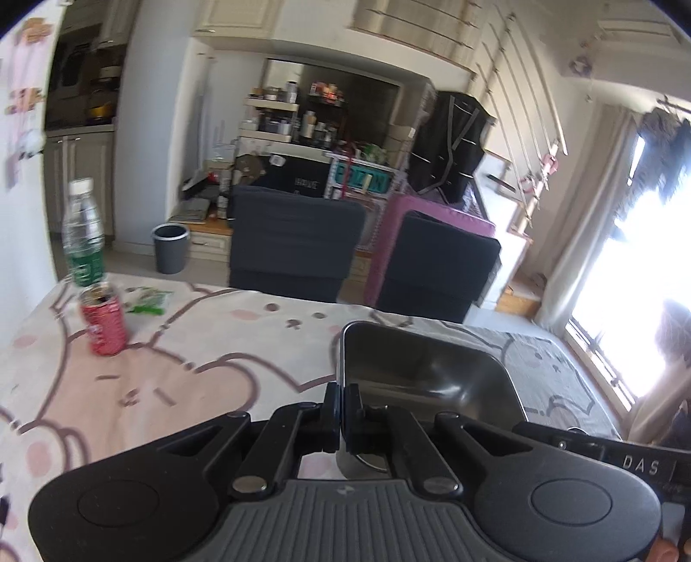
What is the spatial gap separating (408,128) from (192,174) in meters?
1.545

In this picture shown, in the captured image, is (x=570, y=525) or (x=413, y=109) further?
(x=413, y=109)

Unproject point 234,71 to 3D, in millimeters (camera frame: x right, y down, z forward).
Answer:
(-774, -1716, 1691)

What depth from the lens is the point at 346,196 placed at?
189.0 cm

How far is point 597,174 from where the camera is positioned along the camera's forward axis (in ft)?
6.687

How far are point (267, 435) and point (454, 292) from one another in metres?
1.153

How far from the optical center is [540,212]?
8.271ft

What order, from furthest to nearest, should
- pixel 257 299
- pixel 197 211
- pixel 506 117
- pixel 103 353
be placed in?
pixel 197 211, pixel 506 117, pixel 257 299, pixel 103 353

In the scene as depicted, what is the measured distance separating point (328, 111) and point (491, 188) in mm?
1190

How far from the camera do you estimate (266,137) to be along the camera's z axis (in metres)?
1.718

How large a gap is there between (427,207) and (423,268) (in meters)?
0.849

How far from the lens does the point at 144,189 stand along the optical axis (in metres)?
1.669

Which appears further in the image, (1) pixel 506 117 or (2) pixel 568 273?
(2) pixel 568 273

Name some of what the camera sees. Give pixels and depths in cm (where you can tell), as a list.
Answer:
- water bottle (83, 236)
- cartoon-print tablecloth (207, 363): 42.9 cm
- red can (104, 322): 34.6 cm
- square steel tray (428, 381)

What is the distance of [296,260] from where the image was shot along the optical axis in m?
0.952

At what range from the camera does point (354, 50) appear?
1.335m

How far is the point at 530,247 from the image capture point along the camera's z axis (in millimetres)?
2738

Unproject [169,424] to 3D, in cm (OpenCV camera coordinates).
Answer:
(-21.0, 13.1, 33.3)
